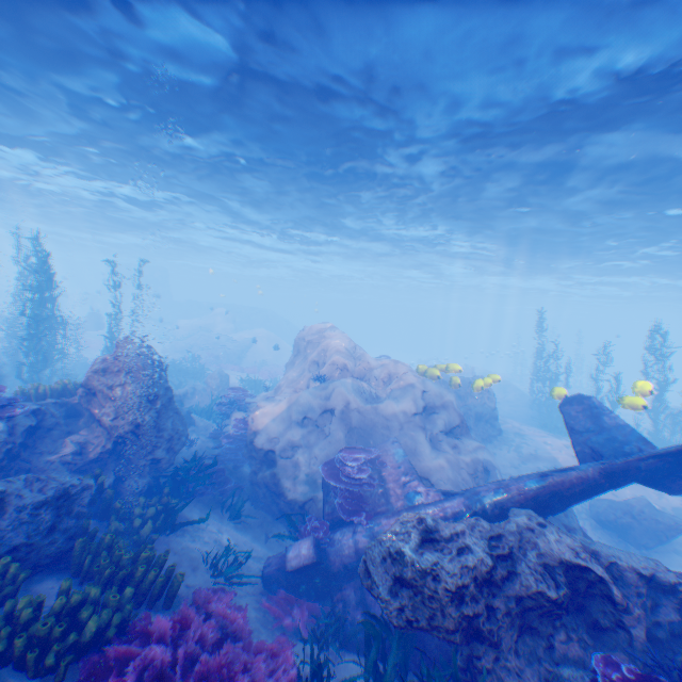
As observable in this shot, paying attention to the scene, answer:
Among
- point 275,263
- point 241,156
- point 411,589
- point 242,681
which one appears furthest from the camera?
point 275,263

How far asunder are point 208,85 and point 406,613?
14.3 m

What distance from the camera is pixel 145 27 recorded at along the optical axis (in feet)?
28.3

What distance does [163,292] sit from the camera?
50312 mm

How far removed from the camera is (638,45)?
7.75 meters

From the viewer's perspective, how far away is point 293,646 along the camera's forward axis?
265 inches

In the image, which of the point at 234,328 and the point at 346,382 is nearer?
the point at 346,382

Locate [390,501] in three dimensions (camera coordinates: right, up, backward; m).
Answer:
(1.23, -3.98, -8.47)

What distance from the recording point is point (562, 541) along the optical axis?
557 centimetres

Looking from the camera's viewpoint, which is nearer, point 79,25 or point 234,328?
point 79,25

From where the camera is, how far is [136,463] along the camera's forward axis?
950 centimetres

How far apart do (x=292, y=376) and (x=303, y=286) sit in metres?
60.7

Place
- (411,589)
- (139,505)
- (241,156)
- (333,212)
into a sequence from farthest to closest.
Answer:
(333,212) > (241,156) > (139,505) > (411,589)

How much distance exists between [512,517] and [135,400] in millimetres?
9318

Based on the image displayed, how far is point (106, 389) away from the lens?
30.7ft

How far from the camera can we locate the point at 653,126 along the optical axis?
34.3ft

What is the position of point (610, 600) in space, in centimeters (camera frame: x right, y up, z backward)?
(403, -389, -511)

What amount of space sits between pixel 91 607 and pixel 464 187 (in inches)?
727

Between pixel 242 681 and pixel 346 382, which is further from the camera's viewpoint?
pixel 346 382

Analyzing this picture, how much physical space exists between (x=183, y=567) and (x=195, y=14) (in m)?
12.8

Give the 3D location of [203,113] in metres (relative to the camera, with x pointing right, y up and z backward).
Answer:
(-4.95, 8.16, -12.23)

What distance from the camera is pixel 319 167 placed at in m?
15.7

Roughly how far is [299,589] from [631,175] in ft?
60.5
